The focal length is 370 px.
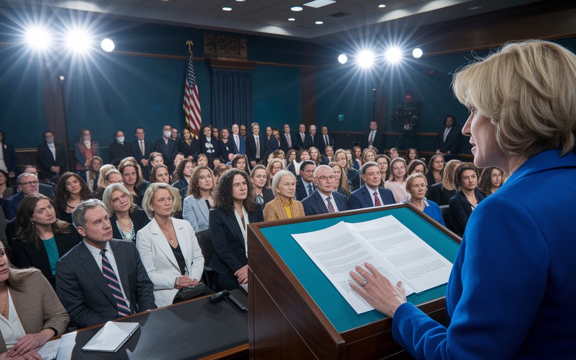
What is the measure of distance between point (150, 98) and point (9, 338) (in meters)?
7.82

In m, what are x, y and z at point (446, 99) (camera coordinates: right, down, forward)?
(3.76, -1.92, 8.90)

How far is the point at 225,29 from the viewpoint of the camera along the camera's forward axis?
896 cm

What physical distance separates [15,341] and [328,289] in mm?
1775

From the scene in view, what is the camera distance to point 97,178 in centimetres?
508

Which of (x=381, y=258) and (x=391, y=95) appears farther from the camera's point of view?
(x=391, y=95)

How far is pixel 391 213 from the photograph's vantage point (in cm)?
125

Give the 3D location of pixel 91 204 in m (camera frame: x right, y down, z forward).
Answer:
(-1.23, 0.15, 2.27)

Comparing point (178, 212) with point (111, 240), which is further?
point (178, 212)

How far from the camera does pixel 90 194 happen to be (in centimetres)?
383

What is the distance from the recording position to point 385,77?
33.8ft

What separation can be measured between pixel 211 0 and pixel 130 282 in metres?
6.37

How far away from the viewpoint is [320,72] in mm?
11675

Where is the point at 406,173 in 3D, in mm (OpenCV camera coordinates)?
(1571, -83, 4953)

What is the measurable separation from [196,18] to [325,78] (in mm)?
4748

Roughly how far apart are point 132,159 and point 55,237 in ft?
6.89

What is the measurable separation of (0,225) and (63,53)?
208 inches

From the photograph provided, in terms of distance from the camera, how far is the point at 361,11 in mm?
7963

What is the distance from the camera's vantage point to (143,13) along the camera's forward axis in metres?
7.57

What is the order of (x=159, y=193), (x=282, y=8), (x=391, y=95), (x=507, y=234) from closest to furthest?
(x=507, y=234)
(x=159, y=193)
(x=282, y=8)
(x=391, y=95)

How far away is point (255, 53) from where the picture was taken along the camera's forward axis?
33.5ft

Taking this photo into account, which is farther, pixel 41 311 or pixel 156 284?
pixel 156 284

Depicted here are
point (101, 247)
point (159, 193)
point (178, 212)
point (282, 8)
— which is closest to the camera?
point (101, 247)
